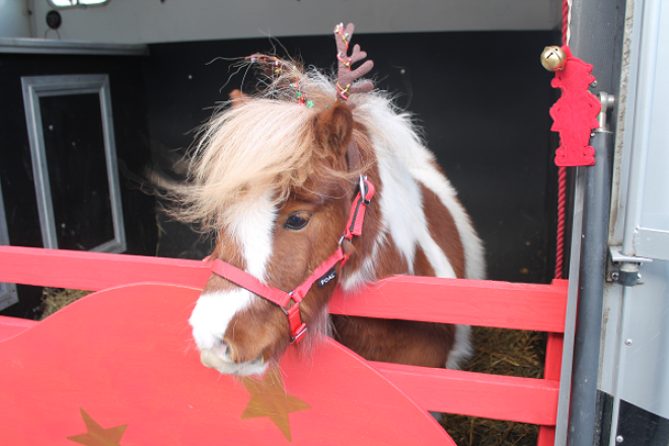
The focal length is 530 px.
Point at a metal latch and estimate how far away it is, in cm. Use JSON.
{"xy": [625, 268], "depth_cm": 68.0}
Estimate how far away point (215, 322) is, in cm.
69.6
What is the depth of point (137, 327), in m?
0.814
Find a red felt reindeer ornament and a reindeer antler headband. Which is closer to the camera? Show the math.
Red felt reindeer ornament: pixel (572, 106), depth ≈ 68.0 cm
Reindeer antler headband: pixel (342, 70), depth ≈ 81.4 cm
Depths: 68.0 < 81.4
Closer to the camera: red felt reindeer ornament
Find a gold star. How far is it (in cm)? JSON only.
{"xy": [272, 400], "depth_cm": 79.6}
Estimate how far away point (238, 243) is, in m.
0.750
